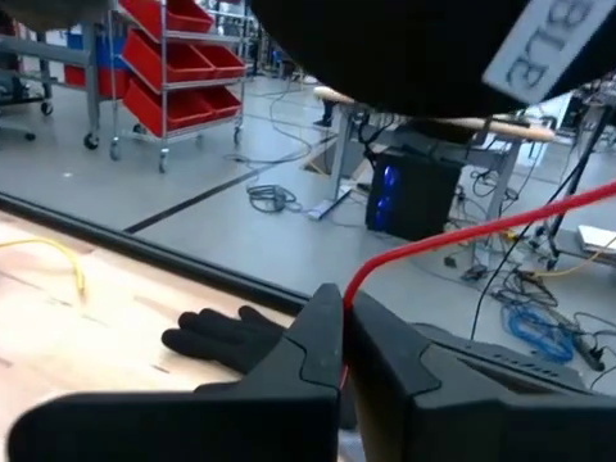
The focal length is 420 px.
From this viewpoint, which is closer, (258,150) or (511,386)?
(511,386)

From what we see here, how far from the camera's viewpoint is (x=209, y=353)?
357 mm

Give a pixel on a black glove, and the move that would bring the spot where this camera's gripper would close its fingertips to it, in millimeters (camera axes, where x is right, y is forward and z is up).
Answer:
[227,336], offset (-81, 260, -75)

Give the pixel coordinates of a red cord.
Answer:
[496,231]

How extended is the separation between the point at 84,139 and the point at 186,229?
1.597 meters

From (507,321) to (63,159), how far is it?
2950 millimetres

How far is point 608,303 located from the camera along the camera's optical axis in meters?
2.073

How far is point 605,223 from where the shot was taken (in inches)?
110.25

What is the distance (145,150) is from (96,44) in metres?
0.817

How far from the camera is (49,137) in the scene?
3.270m

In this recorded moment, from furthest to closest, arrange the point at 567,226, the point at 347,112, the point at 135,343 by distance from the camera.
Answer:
the point at 567,226
the point at 347,112
the point at 135,343

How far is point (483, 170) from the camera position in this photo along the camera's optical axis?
2542mm

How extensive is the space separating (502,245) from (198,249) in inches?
69.86

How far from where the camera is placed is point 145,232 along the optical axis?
84.54 inches

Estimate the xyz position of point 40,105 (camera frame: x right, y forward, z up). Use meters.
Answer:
(-2.568, 3.943, 1.200)

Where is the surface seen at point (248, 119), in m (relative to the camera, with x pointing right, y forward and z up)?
(-0.681, 4.741, 1.264)

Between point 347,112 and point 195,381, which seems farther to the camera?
point 347,112

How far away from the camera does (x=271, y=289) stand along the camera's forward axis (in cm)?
44.7

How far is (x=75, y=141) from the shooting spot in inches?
129.56
